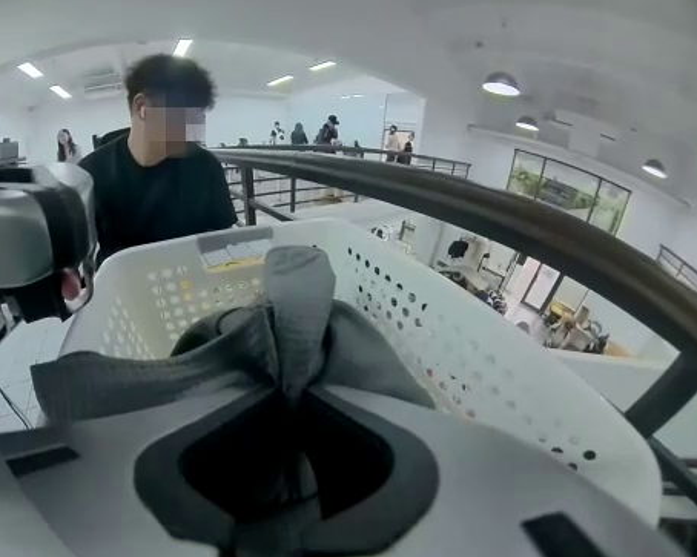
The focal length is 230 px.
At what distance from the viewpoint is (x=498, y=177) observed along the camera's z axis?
5.560 m

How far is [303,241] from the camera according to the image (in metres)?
0.248

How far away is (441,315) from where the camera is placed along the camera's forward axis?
18.8 centimetres

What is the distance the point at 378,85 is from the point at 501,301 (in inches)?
234.40

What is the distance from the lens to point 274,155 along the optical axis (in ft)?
2.244

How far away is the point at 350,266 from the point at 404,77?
427.3cm

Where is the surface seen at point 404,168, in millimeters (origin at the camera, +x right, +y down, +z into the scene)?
(113, -208, 423)

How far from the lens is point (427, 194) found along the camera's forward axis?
0.392 m

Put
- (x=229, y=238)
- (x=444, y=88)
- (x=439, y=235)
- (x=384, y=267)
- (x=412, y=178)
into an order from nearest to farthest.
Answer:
(x=229, y=238) → (x=384, y=267) → (x=412, y=178) → (x=444, y=88) → (x=439, y=235)

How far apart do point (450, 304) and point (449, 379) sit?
0.215 ft

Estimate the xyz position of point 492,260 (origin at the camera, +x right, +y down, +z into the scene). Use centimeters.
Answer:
(422.7, -50.5, 653.4)

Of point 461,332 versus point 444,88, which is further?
point 444,88

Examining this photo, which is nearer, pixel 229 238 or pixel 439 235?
pixel 229 238

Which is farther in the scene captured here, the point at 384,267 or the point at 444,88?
the point at 444,88

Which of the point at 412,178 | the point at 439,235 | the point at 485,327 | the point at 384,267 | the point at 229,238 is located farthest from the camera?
the point at 439,235

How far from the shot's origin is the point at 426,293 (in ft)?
0.645

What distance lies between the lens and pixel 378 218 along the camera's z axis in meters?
3.810

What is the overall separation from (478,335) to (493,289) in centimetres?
741.8

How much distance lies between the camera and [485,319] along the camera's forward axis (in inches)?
6.23

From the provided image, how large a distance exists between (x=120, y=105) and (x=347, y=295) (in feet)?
23.928

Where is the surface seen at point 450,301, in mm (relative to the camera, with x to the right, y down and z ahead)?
(79, 18, 179)

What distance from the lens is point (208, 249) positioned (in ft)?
0.617

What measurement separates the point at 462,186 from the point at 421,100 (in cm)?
479.3
